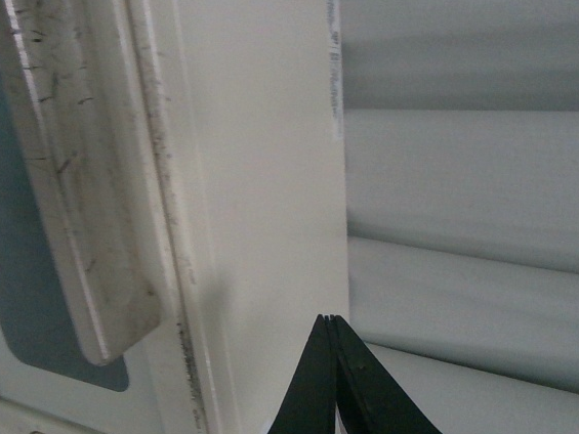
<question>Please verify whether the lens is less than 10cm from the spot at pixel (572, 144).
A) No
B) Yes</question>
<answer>A</answer>
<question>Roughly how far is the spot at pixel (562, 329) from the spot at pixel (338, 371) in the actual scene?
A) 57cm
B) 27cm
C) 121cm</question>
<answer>B</answer>
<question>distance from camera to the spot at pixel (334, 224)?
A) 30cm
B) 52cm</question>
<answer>A</answer>
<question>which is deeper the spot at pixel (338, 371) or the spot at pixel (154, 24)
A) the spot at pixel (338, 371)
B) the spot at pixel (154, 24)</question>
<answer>B</answer>
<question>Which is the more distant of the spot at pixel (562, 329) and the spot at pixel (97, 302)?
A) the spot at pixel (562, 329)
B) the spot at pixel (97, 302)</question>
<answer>A</answer>
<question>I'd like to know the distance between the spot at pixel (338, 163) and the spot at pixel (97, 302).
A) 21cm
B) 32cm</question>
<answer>A</answer>
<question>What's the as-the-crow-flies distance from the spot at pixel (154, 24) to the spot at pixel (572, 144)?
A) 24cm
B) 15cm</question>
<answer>A</answer>
